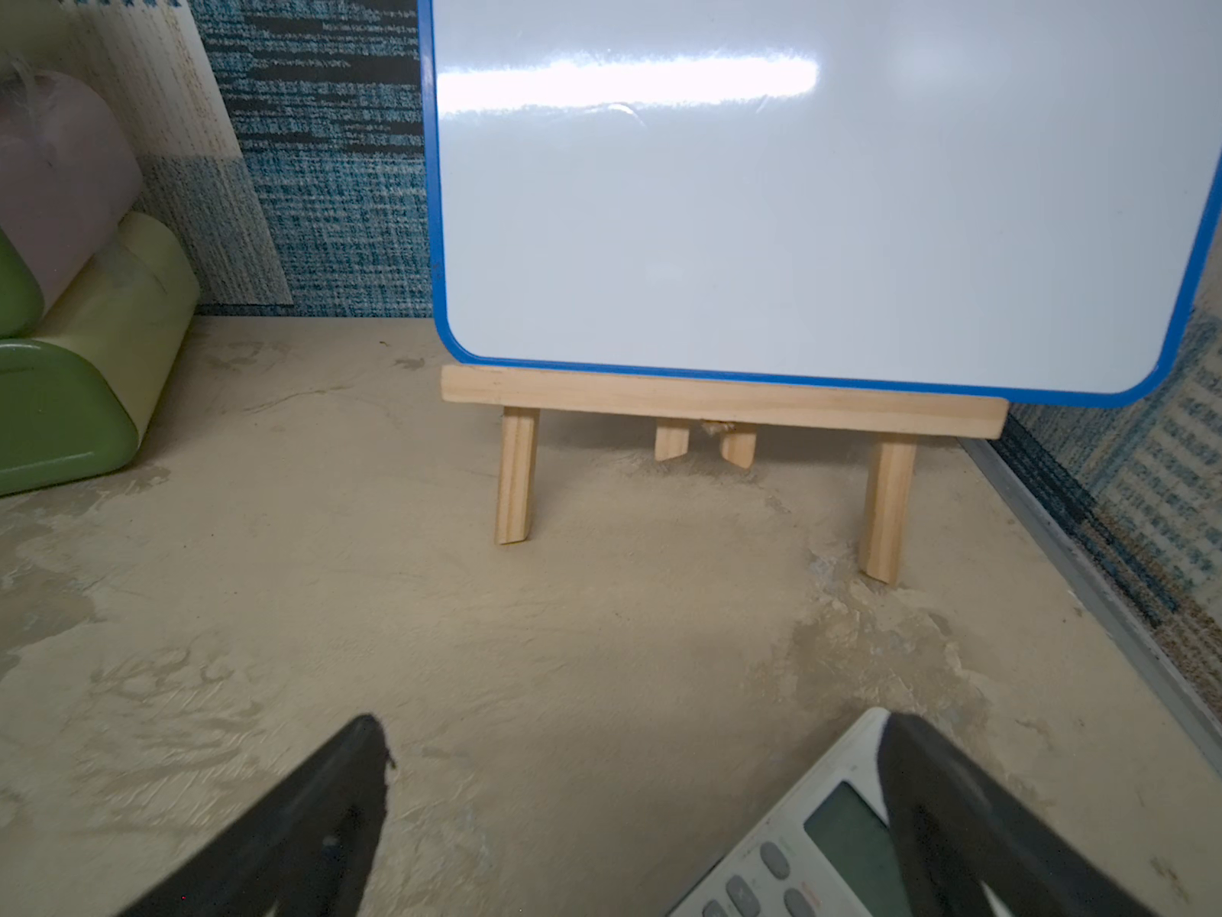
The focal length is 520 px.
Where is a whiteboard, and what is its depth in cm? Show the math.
Position in the image: (907, 196)
Endpoints: (428, 202), (1220, 202)
Apparent size = 1220 - 428 = 792 px
True size ≈ 30.0 cm
Depth = focal length * true size / apparent size = 520 * 30.0 / 792 = 19.7 cm
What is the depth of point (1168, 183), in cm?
18.9
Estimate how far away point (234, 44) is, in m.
0.36
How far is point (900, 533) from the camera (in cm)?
23.8
